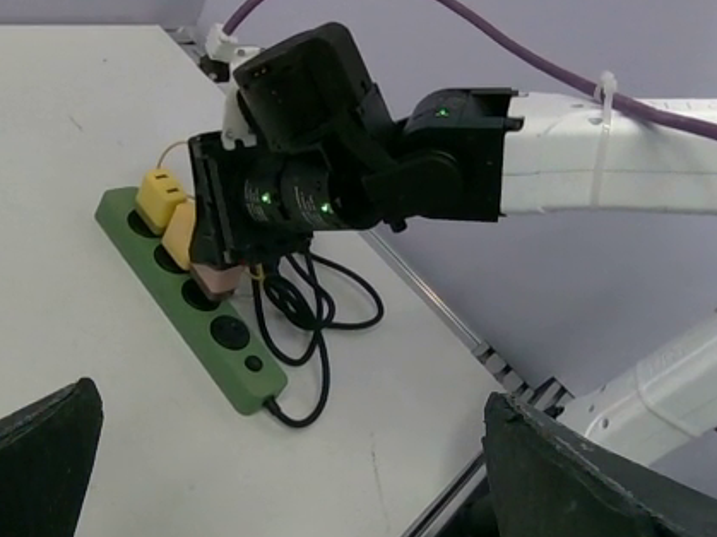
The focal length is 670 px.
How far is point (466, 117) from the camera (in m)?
0.37
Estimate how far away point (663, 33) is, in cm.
63.9
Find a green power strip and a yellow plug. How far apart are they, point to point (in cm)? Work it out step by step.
Green power strip: pixel (235, 354), depth ≈ 57.3 cm
Yellow plug: pixel (158, 199), depth ≈ 58.8 cm
Difference across the image ≈ 15.3 cm
Depth difference = 58.8 - 57.3 = 1.5 cm
Distance = √(difference across the image² + depth difference²) = √(15.3² + 1.5²) = 15.4 cm
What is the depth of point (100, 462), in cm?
48.7
